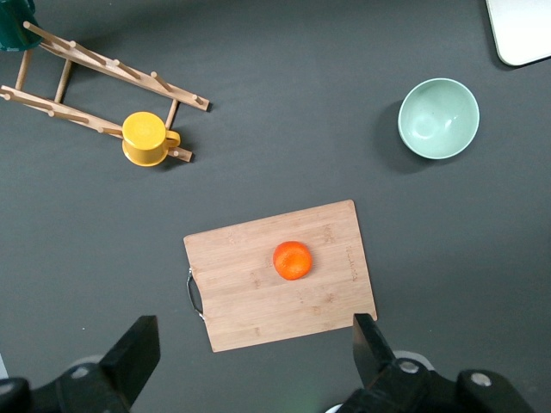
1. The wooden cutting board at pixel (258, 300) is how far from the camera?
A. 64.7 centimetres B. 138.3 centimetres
A.
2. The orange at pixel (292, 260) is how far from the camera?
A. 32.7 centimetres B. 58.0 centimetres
B.
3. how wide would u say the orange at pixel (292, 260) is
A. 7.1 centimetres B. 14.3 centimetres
A.
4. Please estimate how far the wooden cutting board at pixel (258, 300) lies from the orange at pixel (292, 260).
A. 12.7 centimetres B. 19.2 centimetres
A.
